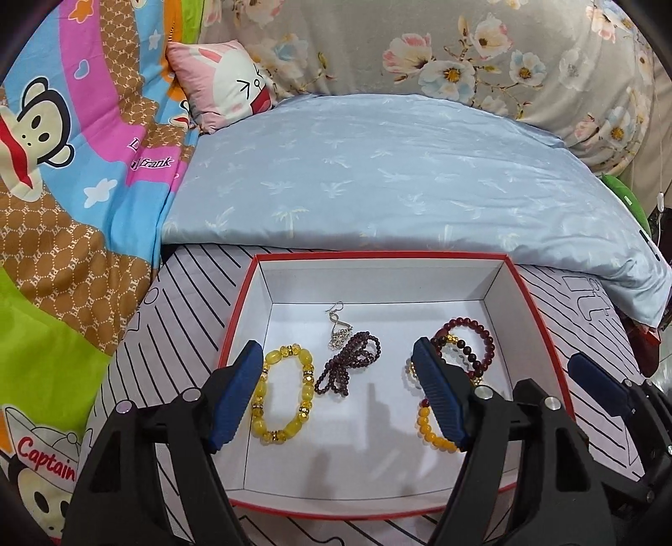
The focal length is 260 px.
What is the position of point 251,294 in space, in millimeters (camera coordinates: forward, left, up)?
(194, 66, -17)

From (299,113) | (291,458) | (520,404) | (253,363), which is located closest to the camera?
(520,404)

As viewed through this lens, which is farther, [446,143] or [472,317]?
[446,143]

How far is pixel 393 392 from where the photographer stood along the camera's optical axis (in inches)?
7.30

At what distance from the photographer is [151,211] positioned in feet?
0.974

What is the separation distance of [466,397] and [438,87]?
3.433ft

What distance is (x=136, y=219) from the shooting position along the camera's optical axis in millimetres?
283

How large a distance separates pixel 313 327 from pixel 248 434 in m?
0.111

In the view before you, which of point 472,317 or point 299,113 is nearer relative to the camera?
point 472,317

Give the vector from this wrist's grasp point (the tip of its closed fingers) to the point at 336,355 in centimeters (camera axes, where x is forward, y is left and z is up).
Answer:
(7.1, -0.1, -3.2)

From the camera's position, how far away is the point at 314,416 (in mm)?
173

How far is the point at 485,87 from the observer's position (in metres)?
0.669

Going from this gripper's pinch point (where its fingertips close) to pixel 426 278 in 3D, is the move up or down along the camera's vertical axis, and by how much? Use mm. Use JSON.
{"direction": "up", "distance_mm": 30}

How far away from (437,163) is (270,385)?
42.7cm

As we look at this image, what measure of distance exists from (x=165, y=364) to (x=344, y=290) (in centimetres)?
19.0

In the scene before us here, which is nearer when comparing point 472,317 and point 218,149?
point 472,317

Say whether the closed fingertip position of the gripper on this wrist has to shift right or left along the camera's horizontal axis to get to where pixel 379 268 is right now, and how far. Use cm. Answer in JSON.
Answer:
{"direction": "right", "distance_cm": 3.7}

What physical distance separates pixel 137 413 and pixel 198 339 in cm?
17.3

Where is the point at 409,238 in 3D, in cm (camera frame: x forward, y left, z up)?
(26.5, -7.8, 3.7)

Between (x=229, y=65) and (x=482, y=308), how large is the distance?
0.886 meters

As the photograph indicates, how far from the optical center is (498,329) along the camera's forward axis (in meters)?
0.210

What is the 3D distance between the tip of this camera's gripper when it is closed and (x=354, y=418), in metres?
0.087

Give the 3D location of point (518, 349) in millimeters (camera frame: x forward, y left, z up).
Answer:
(175, -157, -66)

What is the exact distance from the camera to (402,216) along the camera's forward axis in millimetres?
287

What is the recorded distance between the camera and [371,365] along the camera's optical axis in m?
0.203

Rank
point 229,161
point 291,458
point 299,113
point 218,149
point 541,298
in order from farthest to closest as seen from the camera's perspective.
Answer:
point 299,113 → point 218,149 → point 229,161 → point 541,298 → point 291,458

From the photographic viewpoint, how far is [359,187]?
13.24 inches
